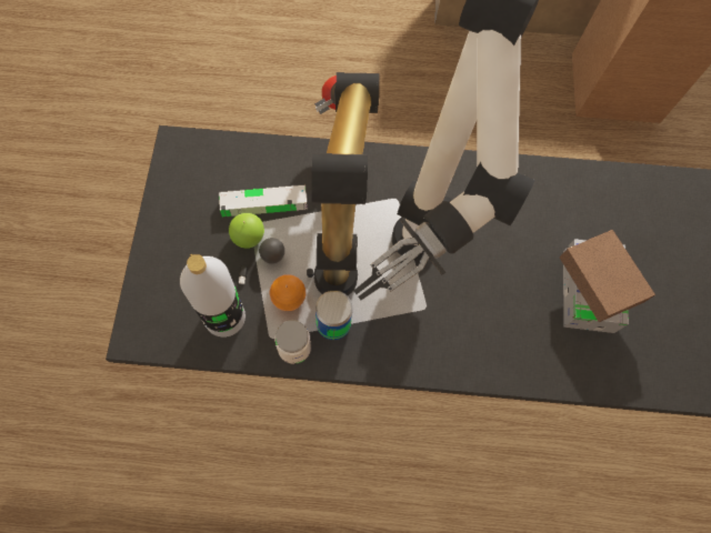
<question>Where along the depth axis is the box at <606, 275>, counting from the camera? Tell me briefly.</question>
<answer>Relative to the camera, the box at <606, 275> sits at a depth of 4.1 ft.</answer>
<question>Tell me whether point <613, 475> is closer to the camera than the can at <333, 314>.</question>
<answer>No</answer>
<question>What's the distance to the ball at <271, 250> from the camera position? Tell me briefly.</question>
<answer>The camera is separated from the ball at <271, 250> by 4.3 ft.</answer>
